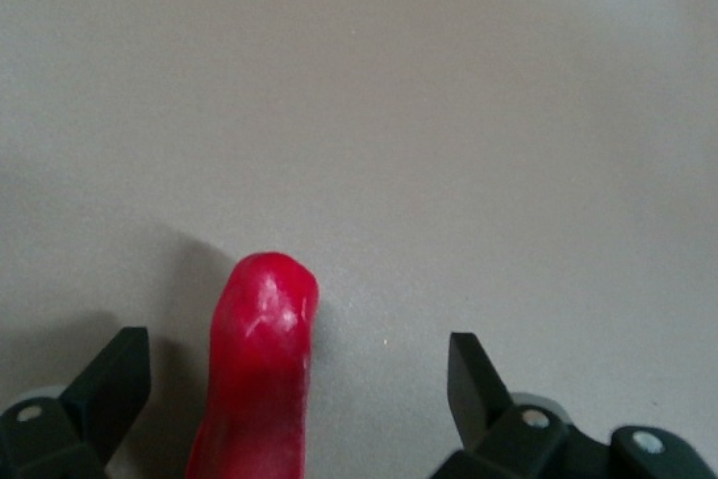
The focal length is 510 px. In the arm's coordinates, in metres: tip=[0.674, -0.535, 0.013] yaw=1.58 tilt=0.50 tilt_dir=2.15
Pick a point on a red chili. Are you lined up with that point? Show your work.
Red chili: at (250, 438)
Spot straight below the gripper: (299, 361)
Gap right in the image ≈ -0.023 m
Gap up in the image ≈ -0.014 m
Image right, in the arm's axes = (cos(yaw), sin(yaw)) = (cos(1.58), sin(1.58)) = (-0.009, 1.000)
Image up, in the arm's axes = (-sin(yaw), cos(yaw)) = (-1.000, -0.009)
Move = gap right × image right + gap up × image up = -0.023 × (-0.009, 1.000) + (-0.014) × (-1.000, -0.009) = (0.014, -0.023) m
New position = tip + move = (0.674, -0.535) + (0.014, -0.023) = (0.688, -0.558) m
Distance to move = √(0.014² + (-0.023)²) = 0.027 m
Lined up (within 0.02 m)? 0.027 ≥ 0.02, so no
